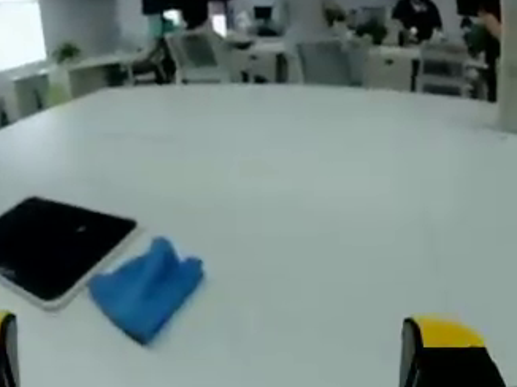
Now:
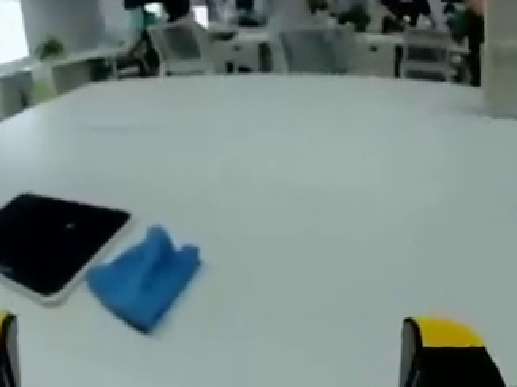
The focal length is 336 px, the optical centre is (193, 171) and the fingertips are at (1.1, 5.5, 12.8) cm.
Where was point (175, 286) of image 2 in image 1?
[176, 298]
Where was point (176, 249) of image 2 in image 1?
[180, 261]
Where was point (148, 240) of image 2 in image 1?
[151, 251]
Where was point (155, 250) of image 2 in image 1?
[158, 261]
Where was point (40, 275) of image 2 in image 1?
[43, 279]
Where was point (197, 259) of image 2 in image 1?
[200, 271]
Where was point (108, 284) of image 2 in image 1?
[109, 293]
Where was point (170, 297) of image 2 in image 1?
[171, 309]
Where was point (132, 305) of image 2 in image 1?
[132, 315]
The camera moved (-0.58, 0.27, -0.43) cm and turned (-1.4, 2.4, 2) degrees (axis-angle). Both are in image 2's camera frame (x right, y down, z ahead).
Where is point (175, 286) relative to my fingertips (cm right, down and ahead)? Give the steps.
In image 1: (176, 298)
Lens distortion: small
Corrected for the turn = (176, 298) rotated by (1.4, -2.4, -2) degrees = (166, 290)
Shift in x = 166 − 175 = -9 px, too small to triangulate
Depth by eye ≈ 28.4 cm
Right of the camera ≈ -1.6 cm
Down from the camera ≈ 10.2 cm
From the fingertips = (right, down, depth) − fingertips = (-1.6, 10.2, 28.4) − (1.1, 5.5, 12.8) = (-2.7, 4.7, 15.6) cm
Between the fingers? no
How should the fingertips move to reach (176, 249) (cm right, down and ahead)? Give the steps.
In image 1: (180, 261)
Lens distortion: small
Corrected for the turn = (180, 261) rotated by (1.4, -2.4, -2) degrees = (169, 253)
Shift in x = 169 − 176 = -7 px, too small to triangulate
Depth by eye ≈ 32.7 cm
Right of the camera ≈ -1.6 cm
Down from the camera ≈ 7.8 cm
From the fingertips = (right, down, depth) − fingertips = (-1.6, 7.8, 32.7) − (1.1, 5.5, 12.8) = (-2.7, 2.3, 19.9) cm
Between the fingers? no
